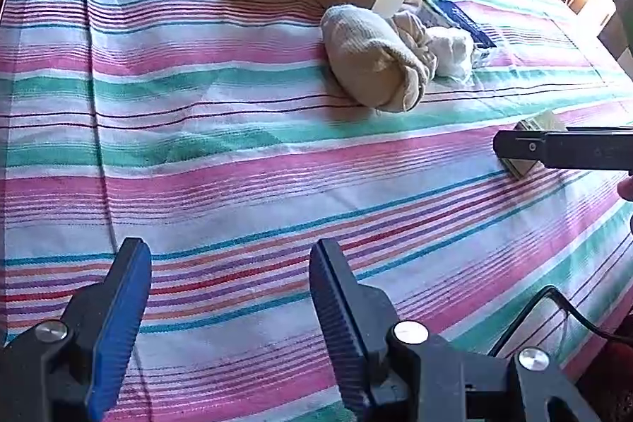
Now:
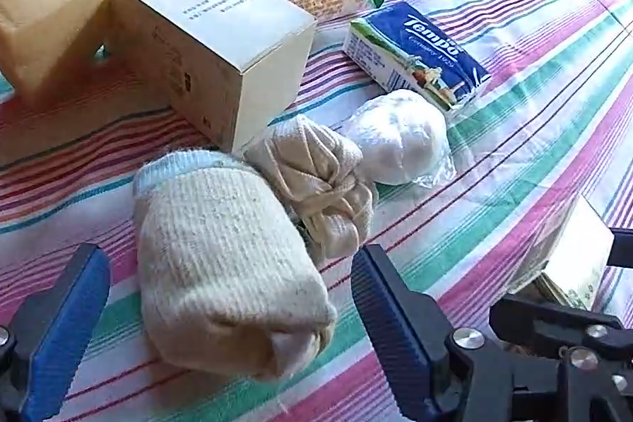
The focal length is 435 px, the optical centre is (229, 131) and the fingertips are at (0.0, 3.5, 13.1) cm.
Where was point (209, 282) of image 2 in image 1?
[381, 38]
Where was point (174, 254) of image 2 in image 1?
[362, 26]
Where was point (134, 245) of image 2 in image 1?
[321, 43]
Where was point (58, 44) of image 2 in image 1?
out of view
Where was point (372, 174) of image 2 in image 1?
[436, 51]
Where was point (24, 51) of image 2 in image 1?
out of view
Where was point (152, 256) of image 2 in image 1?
[347, 30]
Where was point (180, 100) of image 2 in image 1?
[334, 0]
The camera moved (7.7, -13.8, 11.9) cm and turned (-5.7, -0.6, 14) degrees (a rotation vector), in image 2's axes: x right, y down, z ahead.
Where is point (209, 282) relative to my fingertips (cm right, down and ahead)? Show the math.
Same point in image 1: (381, 38)
Lens distortion: small
With the camera's turn undone = (381, 38) rotated by (5.7, 0.6, -14) degrees = (358, -45)
Parallax in y = -45 − 282 = -327 px
Pixels from centre = -45 − 131 = -176 px
Depth = (focal length × move down − pixels from centre × move ahead) / parallax = (435 × (-13.8) − (-176) × 11.9) / (-327) = (-6003 − (-2094.4)) / (-327) = -3908.6 / (-327) = 12.0 cm
Right of the camera = (x − centre x) × depth / focal length = (209 − 229) × 12.0 / 435 = -0.6 cm
Down from the camera = (y − centre y) × depth / focal length = (282 − 131) × 12.0 / 435 = 4.2 cm
From the fingertips = (right, down, depth) − fingertips = (-0.6, 4.2, 12.0) − (0.0, 3.5, 13.1) = (-0.6, 0.7, -1.1) cm
Between the fingers? yes
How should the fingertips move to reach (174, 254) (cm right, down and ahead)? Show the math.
Same point in image 1: (362, 26)
Lens distortion: small
With the camera's turn undone = (362, 26) rotated by (5.7, 0.6, -14) degrees = (336, -52)
Parallax in y = -52 − 254 = -306 px
Pixels from centre = -52 − 131 = -183 px
Depth = (focal length × move down − pixels from centre × move ahead) / parallax = (435 × (-13.8) − (-183) × 11.9) / (-306) = (-6003 − (-2177.7)) / (-306) = -3825.3 / (-306) = 12.5 cm
Right of the camera ≈ -1.6 cm
Down from the camera ≈ 3.7 cm
From the fingertips = (right, down, depth) − fingertips = (-1.6, 3.7, 12.5) − (0.0, 3.5, 13.1) = (-1.6, 0.2, -0.6) cm
Between the fingers? yes
